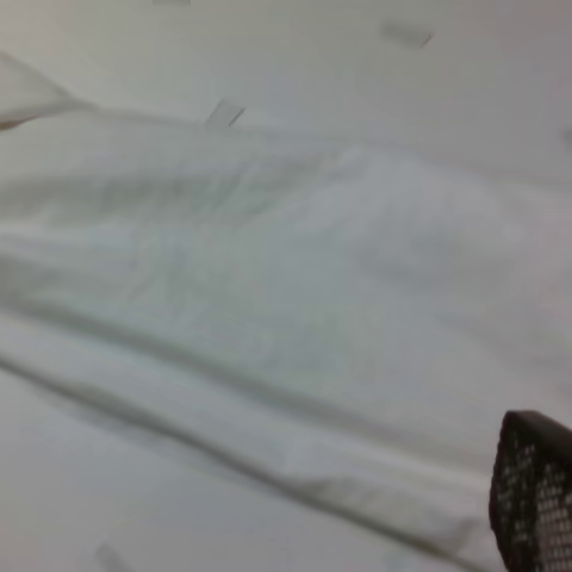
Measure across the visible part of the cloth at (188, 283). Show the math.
Actual span ≈ 19.3 cm
Edge pixels: (134, 421), (249, 132)
Apparent span = √((249 − 134)² + (421 − 132)²) = 311 px
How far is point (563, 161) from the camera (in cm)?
40.1
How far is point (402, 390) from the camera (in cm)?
37.3
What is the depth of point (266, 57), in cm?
47.3
